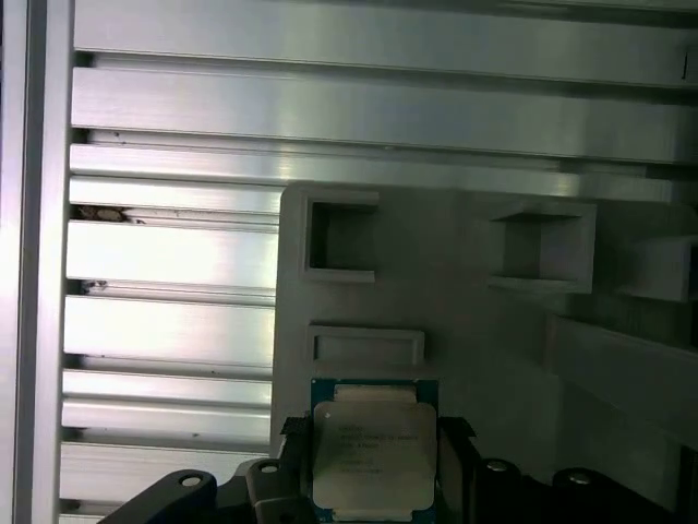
please estimate depth for the point at <626, 122>
Measure in centimeters.
=> 22.5
Determine the distance from the point at <182, 112> to the point at <110, 396>. Measure in centimeters.
=> 15.6
How far is the point at <110, 396> from me, looking through this camera, in centimeters?
=> 23.0
The point at <291, 87> and the point at <626, 122>: distance, in centimeters?
=> 17.7
The point at <581, 157>: more than 10 cm from the lens or not?
=> Yes
Give me the depth of the point at <182, 112>. Measure in centimeters.
=> 22.3
Is the point at <610, 370> nearer the camera than the point at <457, 331> is?
=> Yes
